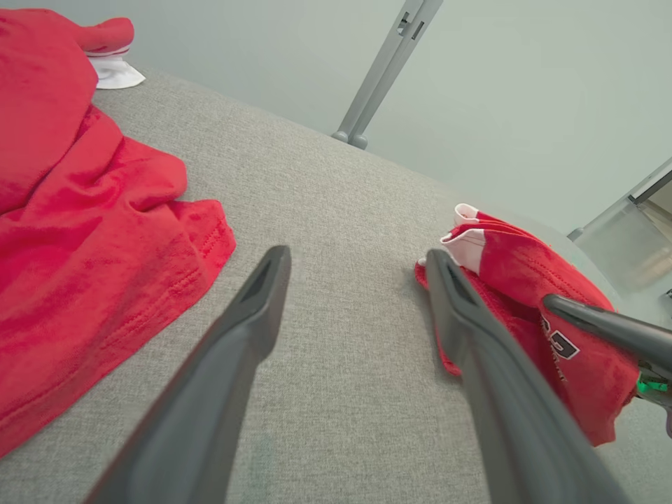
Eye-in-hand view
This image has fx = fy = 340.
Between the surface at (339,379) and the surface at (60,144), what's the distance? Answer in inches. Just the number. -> 8.2
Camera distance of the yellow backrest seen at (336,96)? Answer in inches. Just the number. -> Not in view
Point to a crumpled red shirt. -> (5,174)
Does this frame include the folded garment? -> Yep
